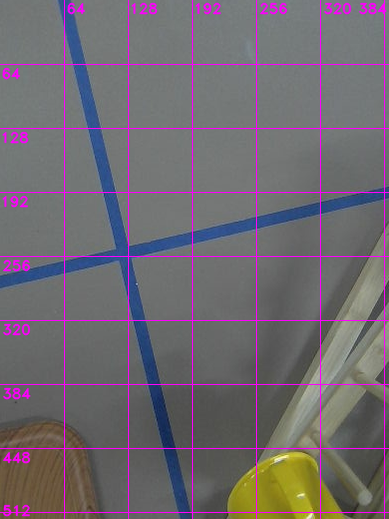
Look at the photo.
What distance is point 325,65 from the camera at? about 39.1 cm
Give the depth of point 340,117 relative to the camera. about 39.4 cm
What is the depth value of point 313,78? about 39.0 cm
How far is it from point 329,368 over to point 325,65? about 25.9 cm
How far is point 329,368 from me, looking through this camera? about 39.1 cm
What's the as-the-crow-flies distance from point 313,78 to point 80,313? about 27.8 cm
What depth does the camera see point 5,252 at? about 37.3 cm
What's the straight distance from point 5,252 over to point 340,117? about 30.2 cm
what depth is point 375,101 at about 39.6 cm
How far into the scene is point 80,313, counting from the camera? about 38.1 cm
